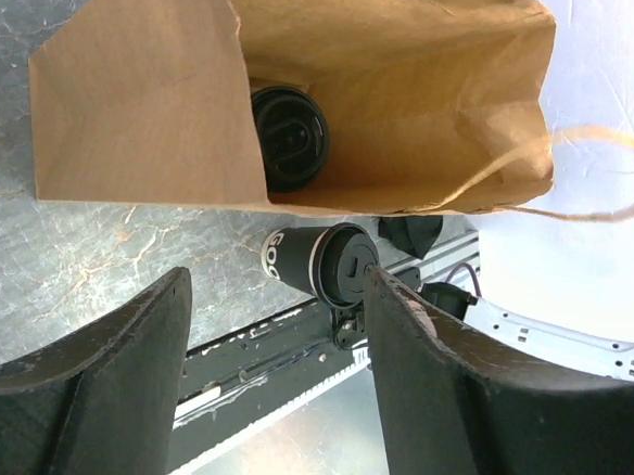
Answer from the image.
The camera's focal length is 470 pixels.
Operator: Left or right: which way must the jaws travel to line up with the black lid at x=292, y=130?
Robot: right
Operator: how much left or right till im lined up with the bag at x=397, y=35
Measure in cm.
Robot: right: 8 cm
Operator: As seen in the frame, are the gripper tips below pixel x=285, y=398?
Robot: no
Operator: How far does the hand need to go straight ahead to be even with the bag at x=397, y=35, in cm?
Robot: 22 cm
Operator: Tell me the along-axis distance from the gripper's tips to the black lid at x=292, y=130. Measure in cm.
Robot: 22 cm
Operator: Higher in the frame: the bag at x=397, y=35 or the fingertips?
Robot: the bag at x=397, y=35
